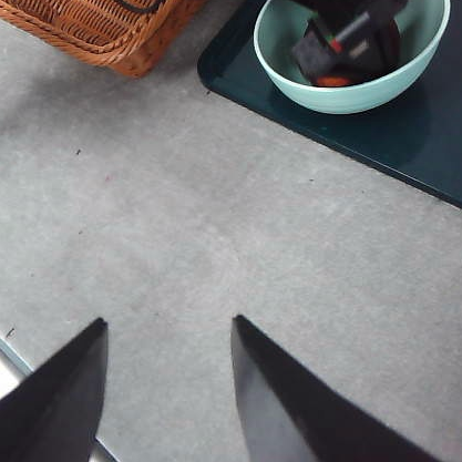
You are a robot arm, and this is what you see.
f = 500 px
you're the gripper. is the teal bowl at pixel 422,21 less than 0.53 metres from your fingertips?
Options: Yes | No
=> Yes
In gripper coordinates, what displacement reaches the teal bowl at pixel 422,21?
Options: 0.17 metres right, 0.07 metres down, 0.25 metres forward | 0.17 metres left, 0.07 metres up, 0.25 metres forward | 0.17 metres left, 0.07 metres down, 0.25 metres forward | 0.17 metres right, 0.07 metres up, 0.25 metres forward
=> 0.17 metres right, 0.07 metres up, 0.25 metres forward
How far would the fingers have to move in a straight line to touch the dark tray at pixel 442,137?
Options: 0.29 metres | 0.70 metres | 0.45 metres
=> 0.29 metres
